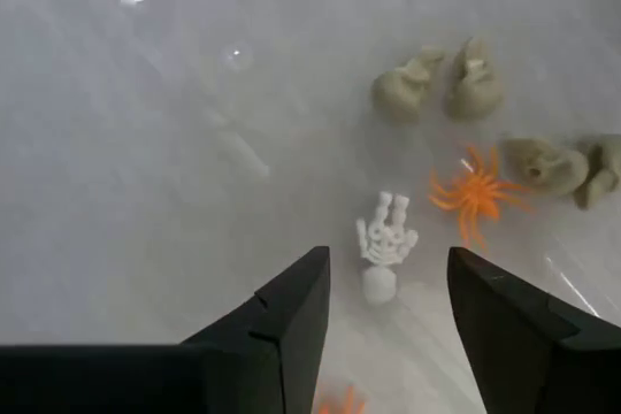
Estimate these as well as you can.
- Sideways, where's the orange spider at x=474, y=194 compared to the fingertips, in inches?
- right 1.0 in
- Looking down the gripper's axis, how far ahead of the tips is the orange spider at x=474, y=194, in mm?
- 20 mm
